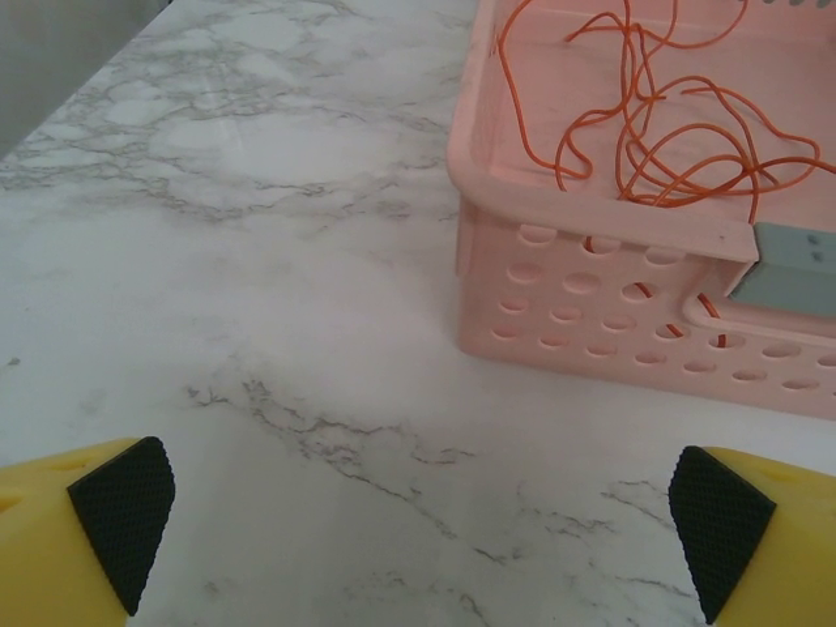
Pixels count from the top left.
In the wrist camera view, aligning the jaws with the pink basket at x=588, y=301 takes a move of 4.2 centimetres to the right and 1.1 centimetres up.
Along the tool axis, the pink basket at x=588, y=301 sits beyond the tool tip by 4.8 centimetres.
